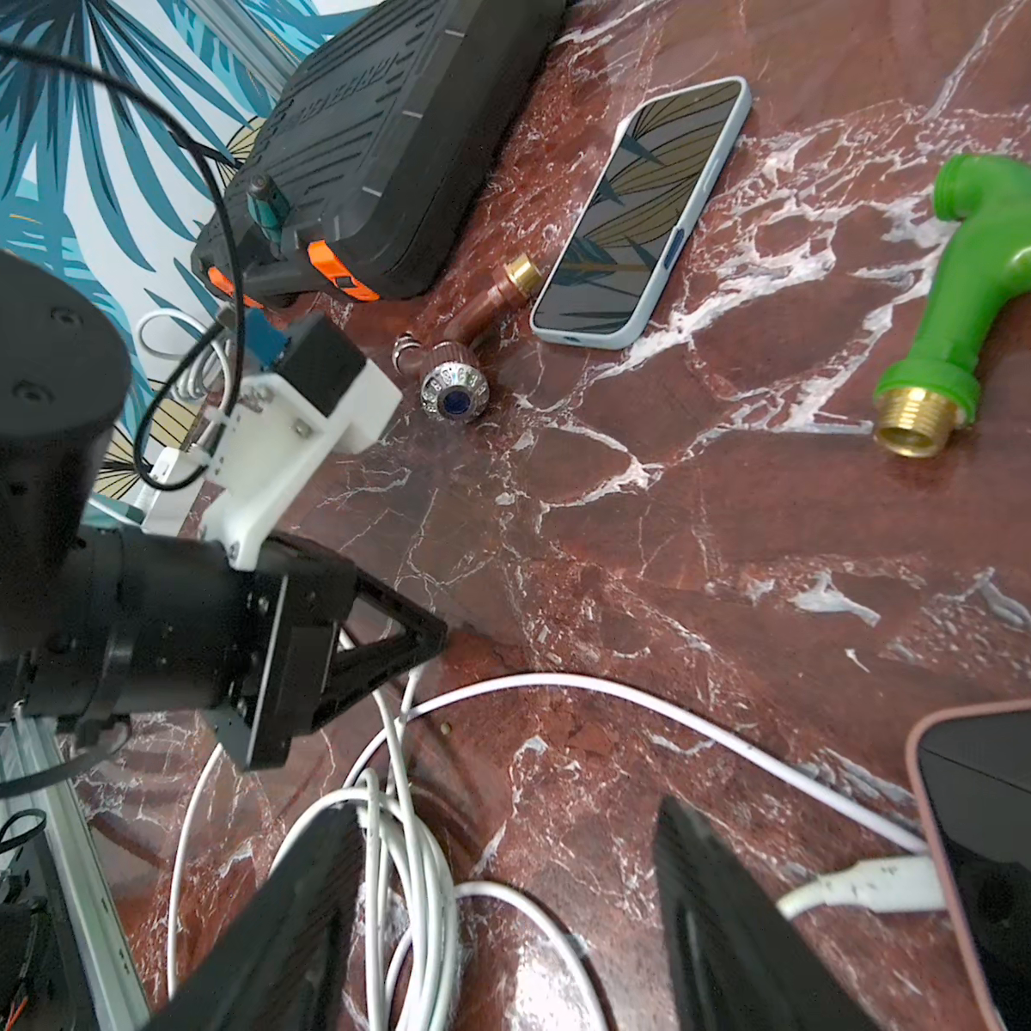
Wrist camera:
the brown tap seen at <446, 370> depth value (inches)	12.5
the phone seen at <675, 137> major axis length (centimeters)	15.6
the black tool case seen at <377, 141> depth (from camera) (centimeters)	39.8
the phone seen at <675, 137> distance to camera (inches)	12.4
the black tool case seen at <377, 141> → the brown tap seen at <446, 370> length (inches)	7.6
